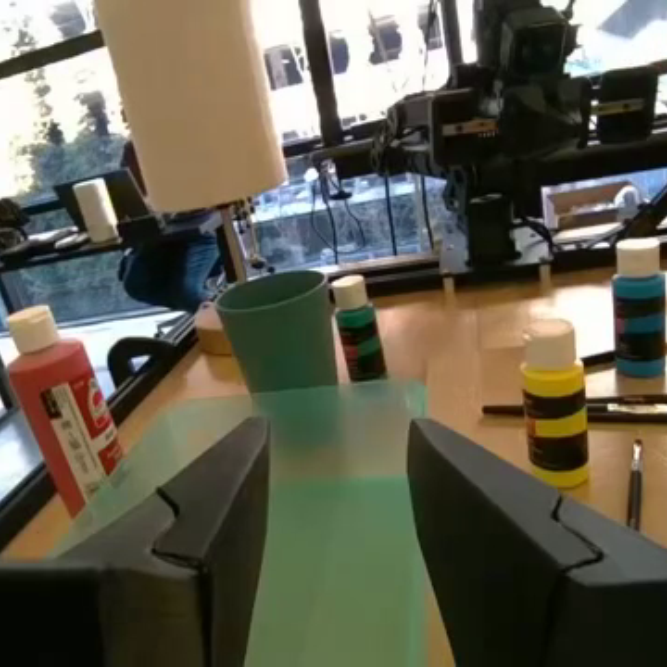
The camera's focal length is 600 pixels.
If the white cap located at column 30, row 323 were stacked directly on top of the blue bottle located at column 640, row 284, which way would the white cap located at column 30, row 323 have to shift sideways in the image: right or left?
Options: right | left
-> right
If the box drawn around the blue bottle located at column 640, row 284 is expanded until it covers the white cap located at column 30, row 323 too, which vertical edge of the box stays where it was, the right or left one?
Options: right | left
-> right
